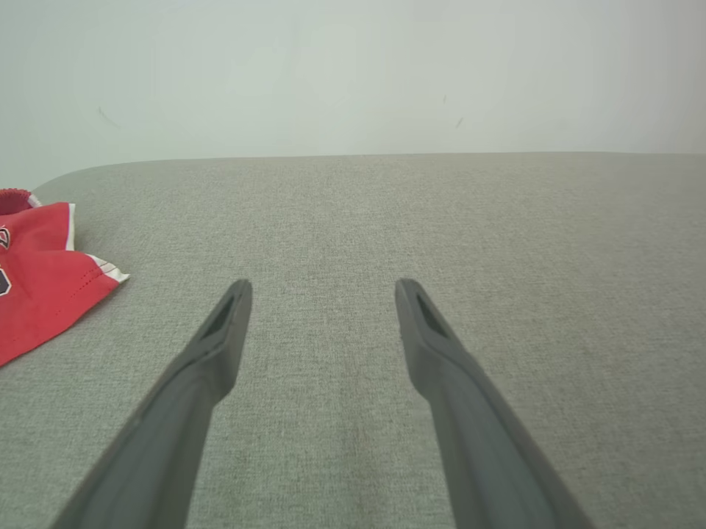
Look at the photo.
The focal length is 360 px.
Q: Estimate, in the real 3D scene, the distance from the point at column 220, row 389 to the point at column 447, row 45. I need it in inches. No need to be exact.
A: around 24 inches
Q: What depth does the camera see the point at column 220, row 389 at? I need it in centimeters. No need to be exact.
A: around 8 centimeters
